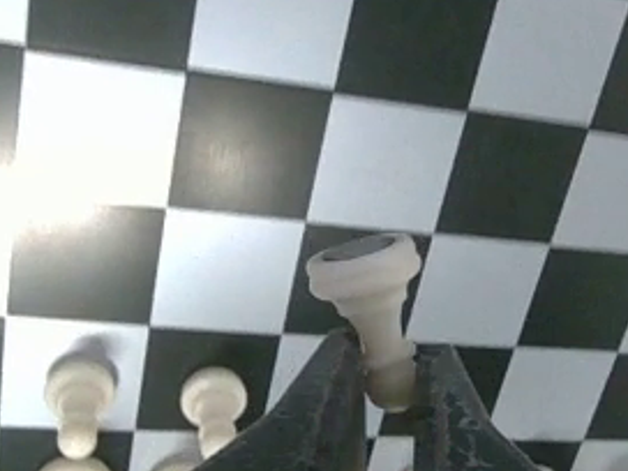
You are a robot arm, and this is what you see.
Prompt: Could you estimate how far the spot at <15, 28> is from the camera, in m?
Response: 0.203 m

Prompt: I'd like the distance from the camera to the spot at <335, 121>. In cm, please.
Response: 22.2 cm

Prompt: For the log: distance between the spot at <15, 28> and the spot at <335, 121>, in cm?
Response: 6.8 cm

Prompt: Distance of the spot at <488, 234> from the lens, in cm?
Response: 24.3 cm

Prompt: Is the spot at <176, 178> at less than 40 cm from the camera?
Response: Yes

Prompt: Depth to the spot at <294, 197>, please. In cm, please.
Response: 23.0 cm

